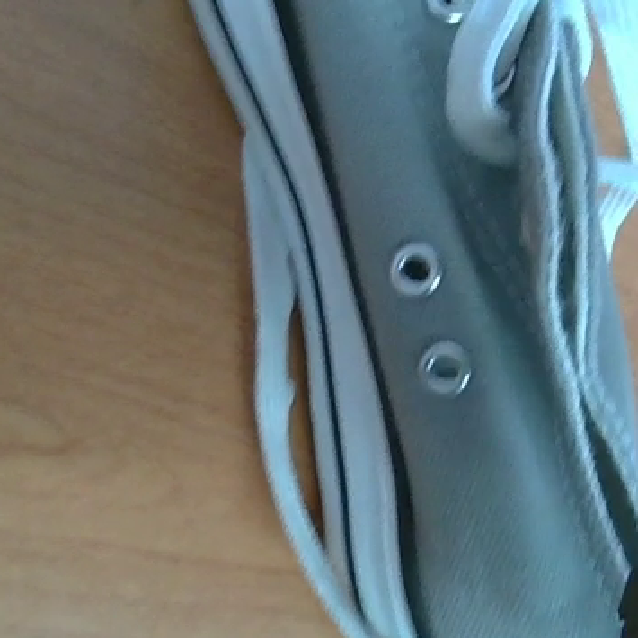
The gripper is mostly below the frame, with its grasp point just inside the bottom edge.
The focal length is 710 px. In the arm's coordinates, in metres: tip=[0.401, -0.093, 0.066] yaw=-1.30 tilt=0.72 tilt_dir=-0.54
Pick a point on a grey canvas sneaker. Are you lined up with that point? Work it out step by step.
Grey canvas sneaker: at (437, 209)
Going straight down, the gripper lands at: (152, 536)
Error right in the picture ≈ 0.030 m
Error up in the picture ≈ 0.059 m
Picture right, in the arm's axes = (cos(yaw), sin(yaw)) = (cos(-1.30), sin(-1.30)) = (0.267, -0.964)
Picture up, in the arm's axes = (-sin(yaw), cos(yaw)) = (0.964, 0.267)
Move = error right × picture right + error up × picture up = 0.030 × (0.267, -0.964) + 0.059 × (0.964, 0.267) = (0.065, -0.013) m
Target = tip + move = (0.401, -0.093) + (0.065, -0.013) = (0.466, -0.106) m
Length of the move = √(0.065² + (-0.013)²) = 0.066 m
Lined up (within 0.02 m)? 0.066 ≥ 0.02, so no
